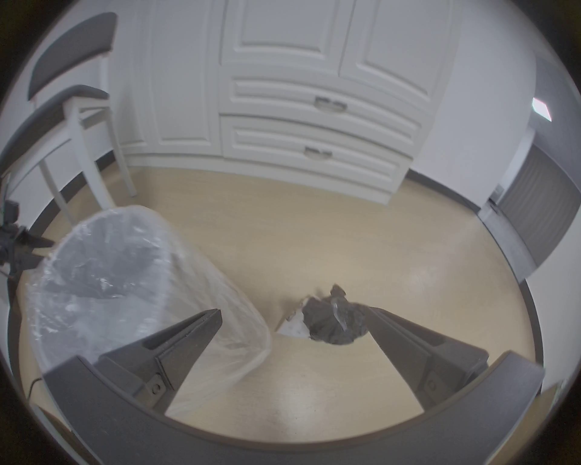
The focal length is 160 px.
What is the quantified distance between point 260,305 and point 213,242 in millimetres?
223

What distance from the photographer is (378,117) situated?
42.6 cm

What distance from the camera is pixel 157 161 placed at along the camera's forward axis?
635 millimetres

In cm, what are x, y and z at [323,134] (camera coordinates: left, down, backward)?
(-11.9, -35.9, -51.0)

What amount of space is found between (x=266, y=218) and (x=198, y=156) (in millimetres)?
480

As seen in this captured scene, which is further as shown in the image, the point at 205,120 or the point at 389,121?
the point at 205,120

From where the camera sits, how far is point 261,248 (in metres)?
0.43

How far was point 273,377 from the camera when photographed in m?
0.23

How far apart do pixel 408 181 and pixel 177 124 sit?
1.56m

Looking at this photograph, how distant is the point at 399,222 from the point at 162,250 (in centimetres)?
80.7

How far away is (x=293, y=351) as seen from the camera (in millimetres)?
270

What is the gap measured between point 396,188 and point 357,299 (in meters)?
0.55

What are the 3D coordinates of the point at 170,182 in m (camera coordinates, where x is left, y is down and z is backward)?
(0.544, -0.227, -0.583)

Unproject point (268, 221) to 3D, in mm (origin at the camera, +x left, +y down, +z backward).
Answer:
(72, -36, -506)

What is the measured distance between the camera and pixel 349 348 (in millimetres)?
284

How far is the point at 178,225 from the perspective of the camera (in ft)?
1.43

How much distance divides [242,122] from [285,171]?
0.866 ft

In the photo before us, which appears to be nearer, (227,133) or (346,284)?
(346,284)

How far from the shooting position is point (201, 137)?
1.794 ft

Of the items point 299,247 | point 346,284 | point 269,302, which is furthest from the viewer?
point 299,247

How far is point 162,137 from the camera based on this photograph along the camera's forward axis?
0.53 m

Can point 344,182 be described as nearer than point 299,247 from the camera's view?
No

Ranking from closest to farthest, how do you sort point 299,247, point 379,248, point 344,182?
point 299,247 → point 379,248 → point 344,182
